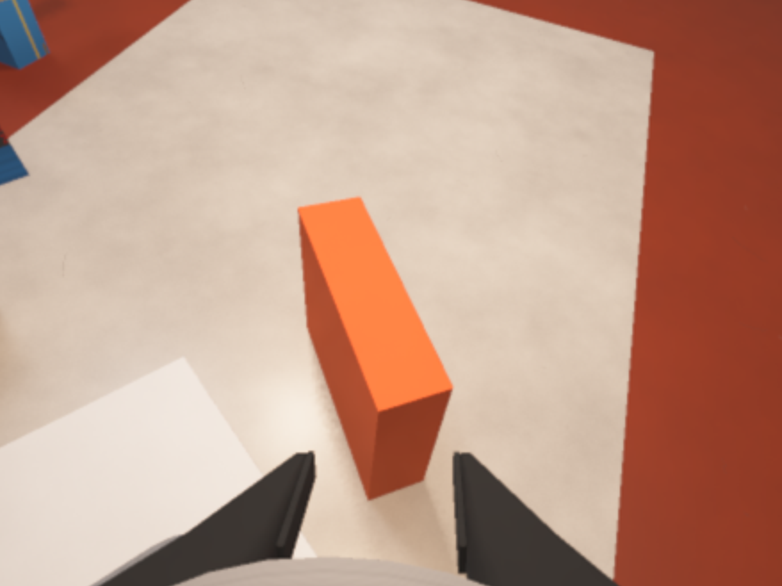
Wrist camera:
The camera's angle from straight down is 39 degrees.
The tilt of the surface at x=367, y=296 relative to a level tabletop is 0 degrees.
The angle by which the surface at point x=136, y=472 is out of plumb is 90 degrees.
